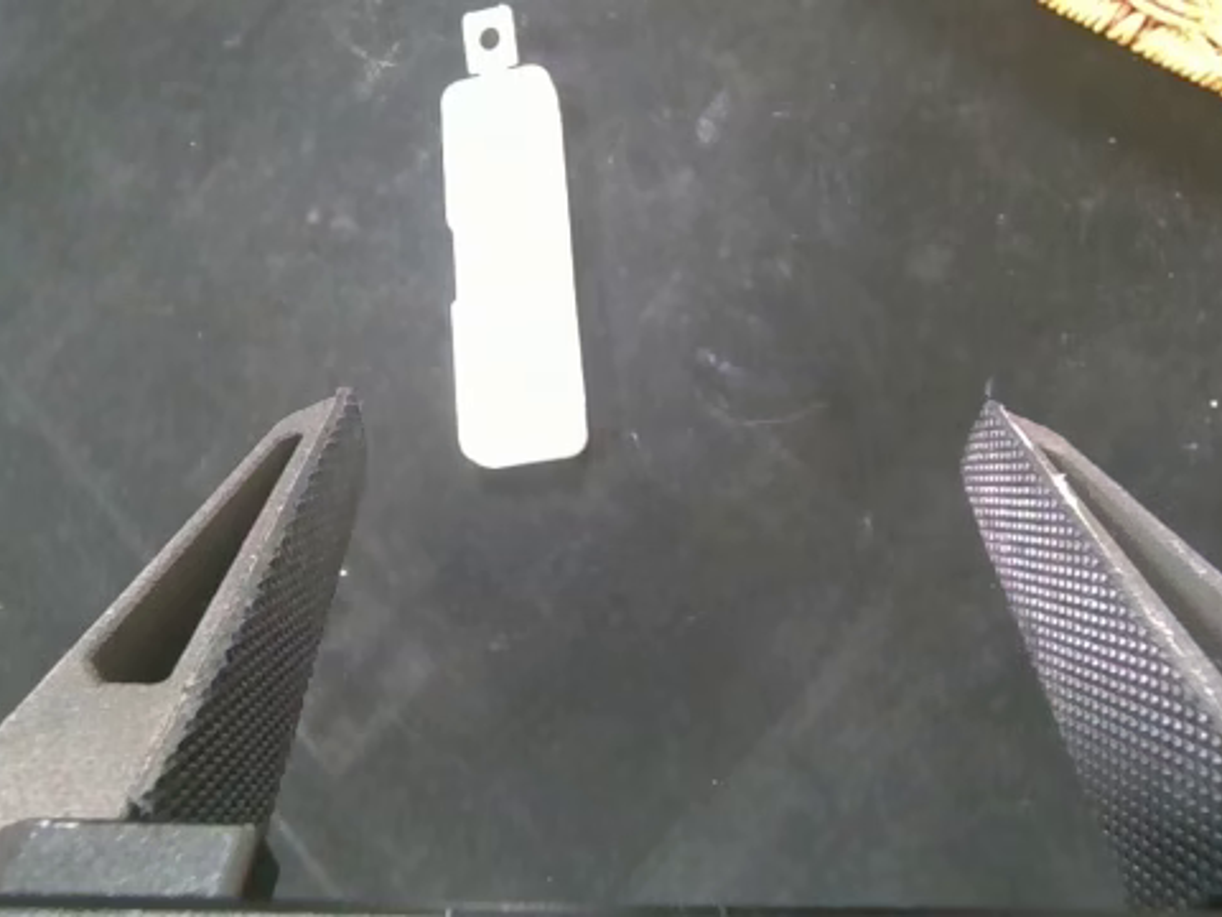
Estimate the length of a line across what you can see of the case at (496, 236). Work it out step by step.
Real span ≈ 3.8 cm
Edge pixels: (455, 239), (572, 232)
Span in the image = √((572 − 455)² + (239 − 232)²) = 117 px
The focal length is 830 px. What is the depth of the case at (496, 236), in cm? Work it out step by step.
Distance = focal length × real span / span in the image = 830 × 3.8 / 117 = 27.0 cm
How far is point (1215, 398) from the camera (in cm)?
21.2
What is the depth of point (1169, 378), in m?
0.216
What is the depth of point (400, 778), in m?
0.240
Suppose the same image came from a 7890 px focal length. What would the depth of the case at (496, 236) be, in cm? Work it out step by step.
Distance = focal length × real span / span in the image = 7890 × 3.8 / 117 = 256.3 cm
